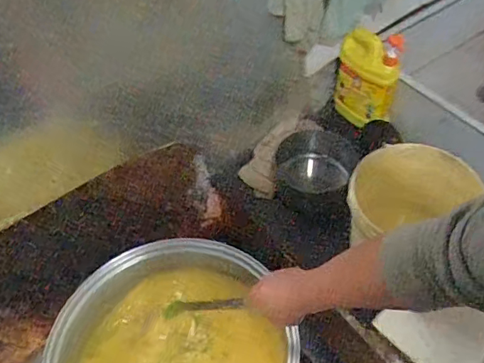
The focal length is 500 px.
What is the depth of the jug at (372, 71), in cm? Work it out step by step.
Opposite edges: (372, 32), (355, 126)
True size ~ 22.4 cm
Apparent size = sqrt((372 - 355)**2 + (126 - 32)**2) = 96 px
Distance = focal length * true size / apparent size = 500 * 22.4 / 96 = 116.7 cm
